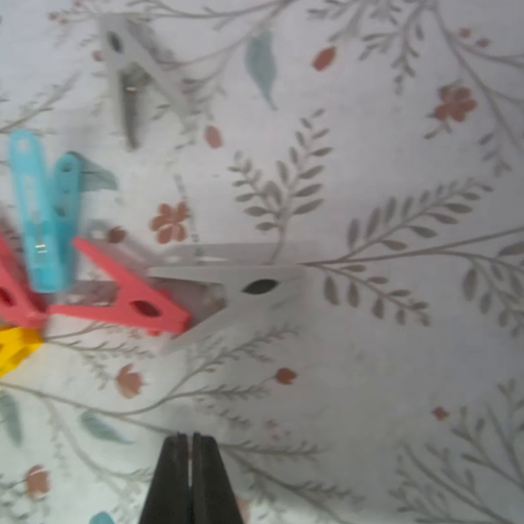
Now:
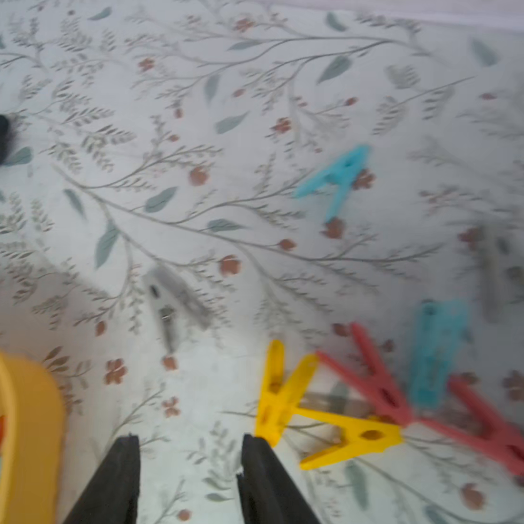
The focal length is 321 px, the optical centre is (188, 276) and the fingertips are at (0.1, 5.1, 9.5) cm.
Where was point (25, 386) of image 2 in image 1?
out of view
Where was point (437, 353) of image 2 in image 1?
[35, 216]
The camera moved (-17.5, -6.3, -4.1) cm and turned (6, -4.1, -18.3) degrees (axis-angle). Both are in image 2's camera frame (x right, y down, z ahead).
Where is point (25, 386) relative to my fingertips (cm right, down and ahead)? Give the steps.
Match in image 1: out of view, so can't triangulate
Estimated depth ~ 17.6 cm
Right of the camera ~ -8.9 cm
Down from the camera ~ 5.6 cm
Offset = (right, down, depth) - fingertips = (-8.9, 5.6, 17.6) - (0.1, 5.1, 9.5) = (-9.0, 0.5, 8.1) cm
Would closing now pinch that exact spot? no
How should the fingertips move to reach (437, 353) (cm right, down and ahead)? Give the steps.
Match in image 1: (35, 216)
Lens distortion: small
Without the rotation = (35, 216) rotated by (-6, 4.1, 18.3) degrees = (85, 212)
Disparity in x = 85 - 437 = -352 px
Pixels from centre = 85 - 188 = -103 px
Depth = (focal length * move right - pixels from centre * move ahead) / disparity = (321 * (-17.5) - (-103) * (-4.1)) / (-352) = (-5617.5 - 422.3) / (-352) = -6039.8 / (-352) = 17.2 cm
Right of the camera ~ 13.4 cm
Down from the camera ~ 3.9 cm
Offset = (right, down, depth) - fingertips = (13.4, 3.9, 17.2) - (0.1, 5.1, 9.5) = (13.3, -1.2, 7.7) cm
Would closing now pinch that exact spot? no
